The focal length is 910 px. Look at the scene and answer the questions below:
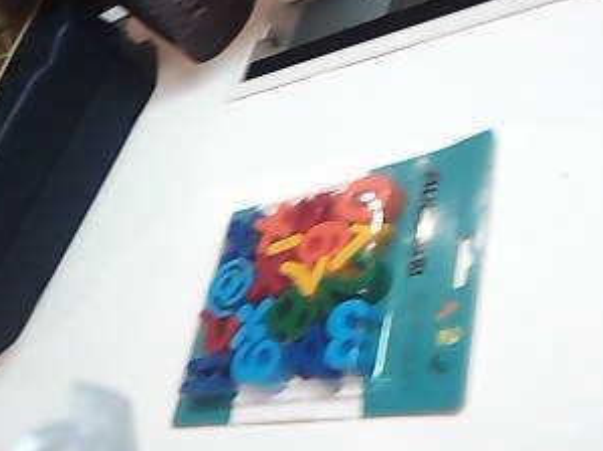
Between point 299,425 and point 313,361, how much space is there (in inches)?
1.16

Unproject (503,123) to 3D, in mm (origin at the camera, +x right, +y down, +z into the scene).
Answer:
(90, -46, 423)

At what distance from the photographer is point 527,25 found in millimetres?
446

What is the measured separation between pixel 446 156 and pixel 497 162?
0.094ft

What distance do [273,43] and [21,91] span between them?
7.56 inches

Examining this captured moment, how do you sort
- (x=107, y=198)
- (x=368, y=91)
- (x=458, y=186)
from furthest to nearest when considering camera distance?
(x=107, y=198), (x=368, y=91), (x=458, y=186)

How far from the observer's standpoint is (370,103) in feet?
1.649

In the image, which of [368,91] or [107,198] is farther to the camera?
[107,198]

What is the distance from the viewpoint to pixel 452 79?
46.4 centimetres

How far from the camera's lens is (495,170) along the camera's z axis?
1.352 feet

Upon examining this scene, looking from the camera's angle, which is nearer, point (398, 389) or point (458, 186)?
point (398, 389)

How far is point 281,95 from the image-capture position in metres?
0.573

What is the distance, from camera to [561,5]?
436 mm

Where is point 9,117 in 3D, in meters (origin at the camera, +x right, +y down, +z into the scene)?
(-0.211, -0.077, 0.641)

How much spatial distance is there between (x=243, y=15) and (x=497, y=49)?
0.846ft

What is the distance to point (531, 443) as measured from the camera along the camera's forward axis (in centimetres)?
33.5

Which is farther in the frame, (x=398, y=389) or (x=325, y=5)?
(x=325, y=5)

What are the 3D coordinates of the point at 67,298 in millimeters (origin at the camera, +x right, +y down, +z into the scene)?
(-163, 52, 634)

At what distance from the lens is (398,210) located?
17.18 inches

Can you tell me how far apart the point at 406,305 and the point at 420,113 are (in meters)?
0.110

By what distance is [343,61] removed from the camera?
542 millimetres

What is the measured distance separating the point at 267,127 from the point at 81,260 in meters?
0.182

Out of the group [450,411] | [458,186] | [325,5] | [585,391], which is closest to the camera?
[585,391]
